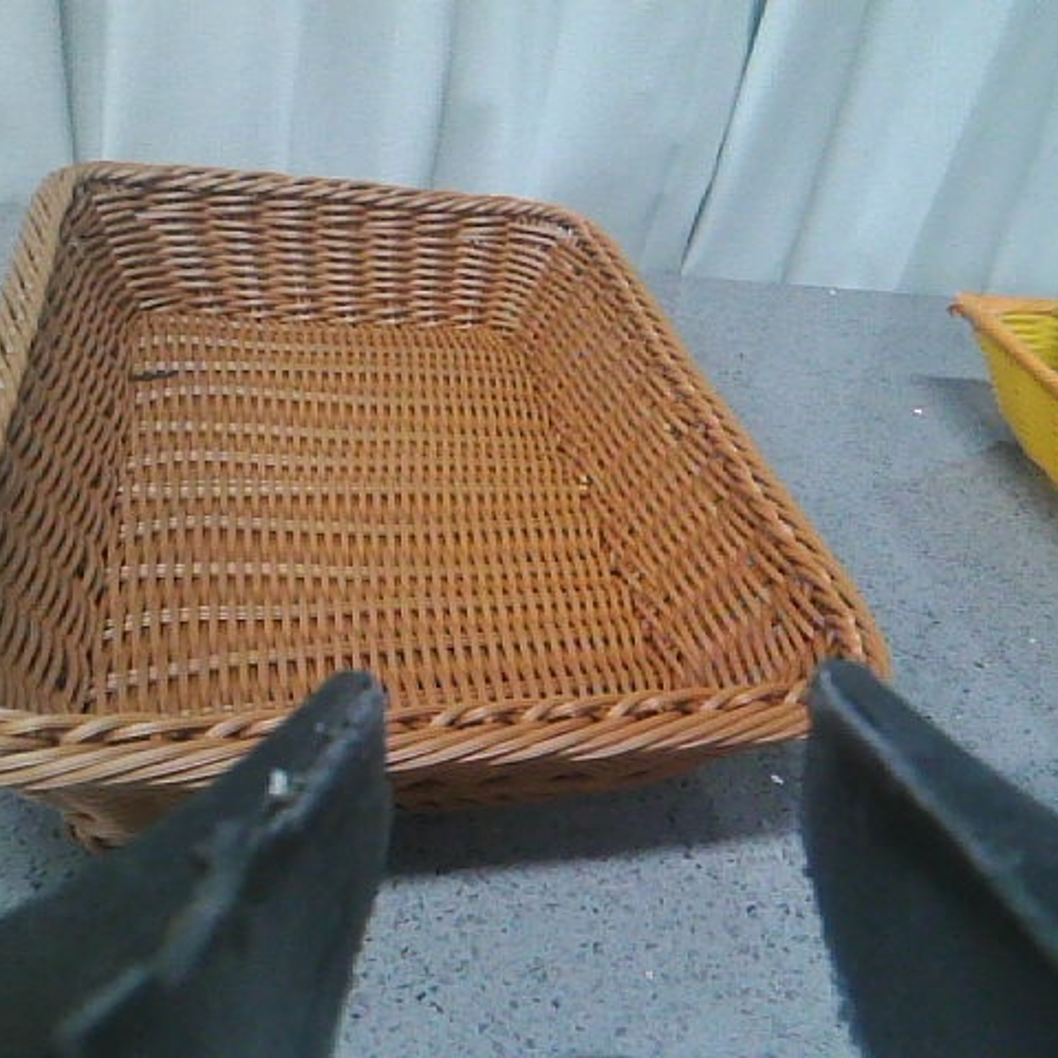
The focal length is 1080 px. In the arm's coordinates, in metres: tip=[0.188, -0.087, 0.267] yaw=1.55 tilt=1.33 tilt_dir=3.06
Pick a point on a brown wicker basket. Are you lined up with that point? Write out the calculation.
Brown wicker basket: pixel (287, 430)
Going straight down, the gripper lands: below the image
Error right in the image ≈ -0.081 m
Error up in the image ≈ 0.281 m
Image right, in the arm's axes = (cos(yaw), sin(yaw)) = (cos(1.55), sin(1.55)) = (0.021, 1.000)
Image up, in the arm's axes = (-sin(yaw), cos(yaw)) = (-1.000, 0.021)
Move = error right * image right + error up * image up = -0.081 * (0.021, 1.000) + 0.281 * (-1.000, 0.021) = (-0.283, -0.075) m
Target = tip + move = (0.188, -0.087) + (-0.283, -0.075) = (-0.095, -0.162) m
Length of the move = sqrt((-0.283)^2 + (-0.075)^2) = 0.293 m
Lined up (within 0.02 m)? 0.293 >= 0.02, so no
